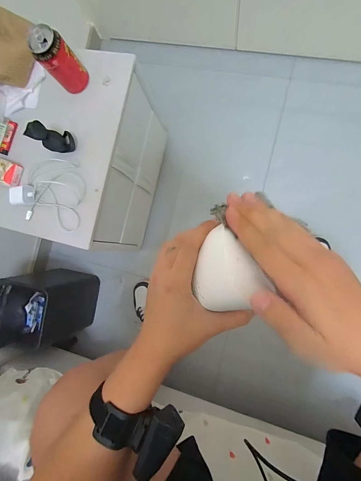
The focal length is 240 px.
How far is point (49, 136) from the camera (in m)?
0.47
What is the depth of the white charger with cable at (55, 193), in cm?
53.1
